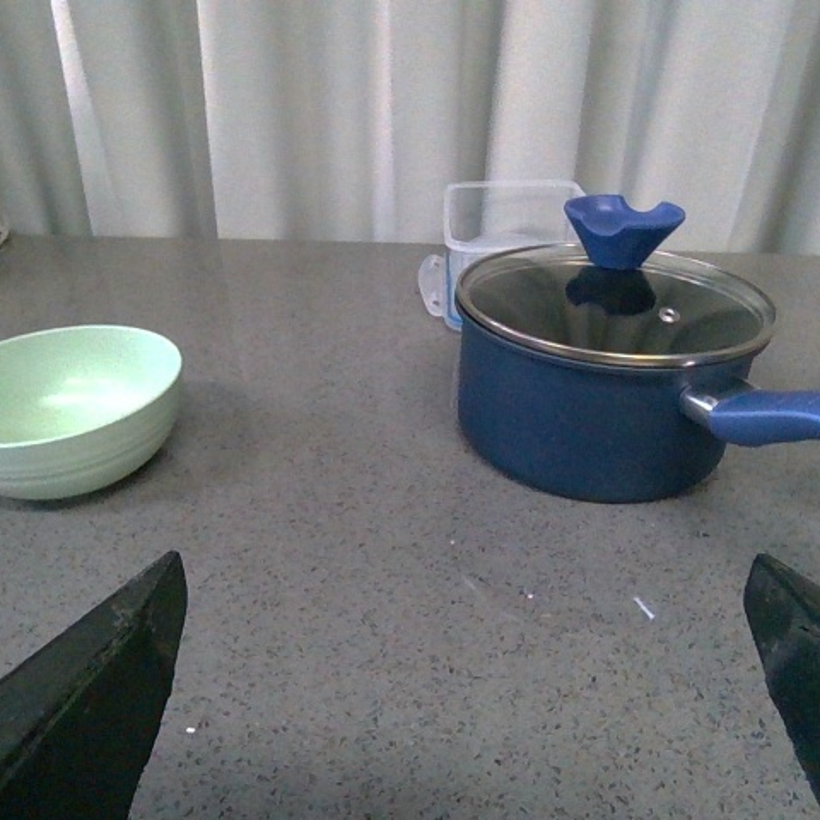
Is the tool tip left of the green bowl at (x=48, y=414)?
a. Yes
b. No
b. No
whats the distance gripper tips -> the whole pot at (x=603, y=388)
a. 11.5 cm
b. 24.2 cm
b. 24.2 cm
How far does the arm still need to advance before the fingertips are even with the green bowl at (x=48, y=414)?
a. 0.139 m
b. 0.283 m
b. 0.283 m
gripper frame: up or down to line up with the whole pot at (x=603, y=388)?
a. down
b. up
a. down
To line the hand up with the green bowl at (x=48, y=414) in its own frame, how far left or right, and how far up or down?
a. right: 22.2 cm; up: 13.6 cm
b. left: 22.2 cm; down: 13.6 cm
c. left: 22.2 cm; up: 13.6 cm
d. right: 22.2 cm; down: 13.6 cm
b. left: 22.2 cm; down: 13.6 cm
